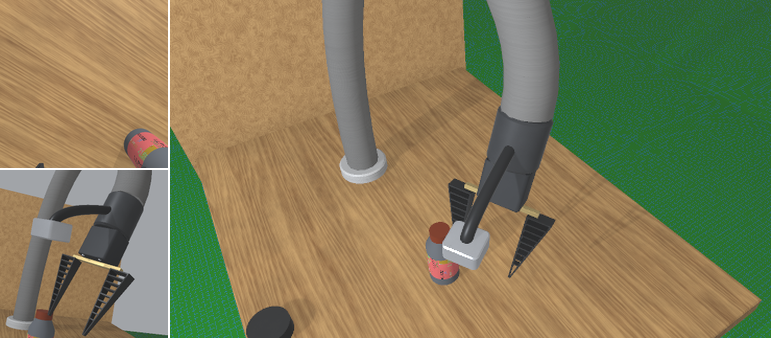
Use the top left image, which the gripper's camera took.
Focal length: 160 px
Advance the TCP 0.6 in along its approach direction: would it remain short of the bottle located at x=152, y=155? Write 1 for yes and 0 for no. 1
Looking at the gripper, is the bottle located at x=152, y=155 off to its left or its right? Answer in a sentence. In this image, the bottle located at x=152, y=155 sits on the gripper's right.
